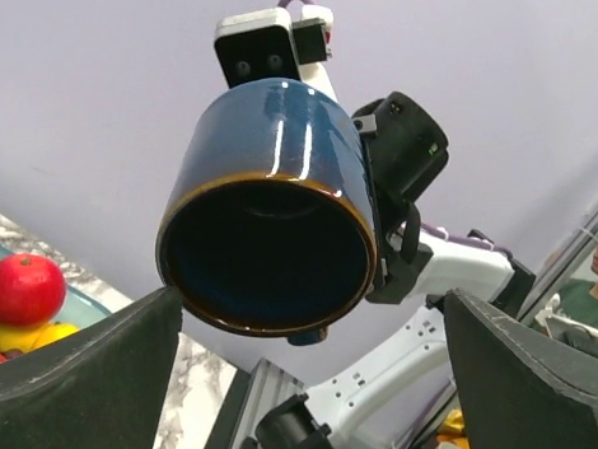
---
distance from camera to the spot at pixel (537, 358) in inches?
3.4
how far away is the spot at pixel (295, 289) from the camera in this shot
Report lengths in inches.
6.6
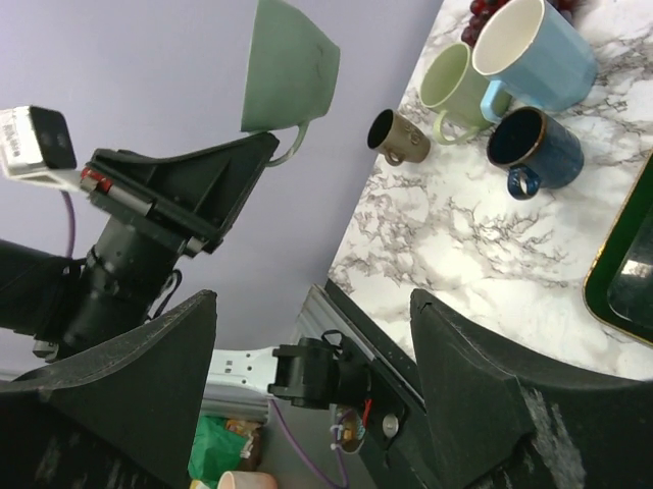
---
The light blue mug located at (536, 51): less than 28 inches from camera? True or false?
True
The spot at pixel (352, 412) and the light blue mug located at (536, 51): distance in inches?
20.5
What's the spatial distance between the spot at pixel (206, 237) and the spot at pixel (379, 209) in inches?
19.0
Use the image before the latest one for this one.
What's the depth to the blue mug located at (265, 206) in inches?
7.4
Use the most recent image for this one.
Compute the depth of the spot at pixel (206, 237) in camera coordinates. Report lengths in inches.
10.7
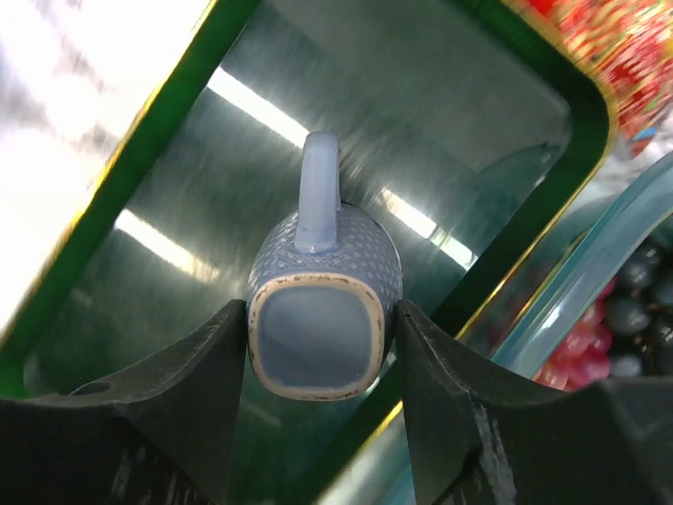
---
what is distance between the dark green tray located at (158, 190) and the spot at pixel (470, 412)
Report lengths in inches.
7.5
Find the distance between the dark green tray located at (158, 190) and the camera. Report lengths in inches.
8.2
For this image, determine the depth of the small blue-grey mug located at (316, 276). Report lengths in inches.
4.9
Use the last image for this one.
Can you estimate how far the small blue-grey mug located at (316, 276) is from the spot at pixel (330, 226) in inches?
0.8
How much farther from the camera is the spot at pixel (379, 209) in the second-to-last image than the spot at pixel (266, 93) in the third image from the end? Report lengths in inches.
21.7
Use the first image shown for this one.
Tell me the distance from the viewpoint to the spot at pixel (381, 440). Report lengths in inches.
35.0
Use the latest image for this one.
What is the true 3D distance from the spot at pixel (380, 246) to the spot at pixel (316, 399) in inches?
2.3
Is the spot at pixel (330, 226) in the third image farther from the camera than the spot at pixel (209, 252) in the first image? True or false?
False
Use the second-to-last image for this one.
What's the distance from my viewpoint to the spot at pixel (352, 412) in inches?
24.0
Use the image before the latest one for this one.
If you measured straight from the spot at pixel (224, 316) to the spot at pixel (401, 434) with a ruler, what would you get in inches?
16.9
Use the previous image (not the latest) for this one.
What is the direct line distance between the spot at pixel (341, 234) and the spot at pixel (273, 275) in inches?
6.4
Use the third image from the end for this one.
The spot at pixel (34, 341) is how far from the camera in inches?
19.9
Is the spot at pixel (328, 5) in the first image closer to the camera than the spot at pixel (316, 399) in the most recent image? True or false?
False
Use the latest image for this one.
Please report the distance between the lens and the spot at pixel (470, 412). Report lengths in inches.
2.5
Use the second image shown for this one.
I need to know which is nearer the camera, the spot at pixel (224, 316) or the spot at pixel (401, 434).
spot at pixel (401, 434)
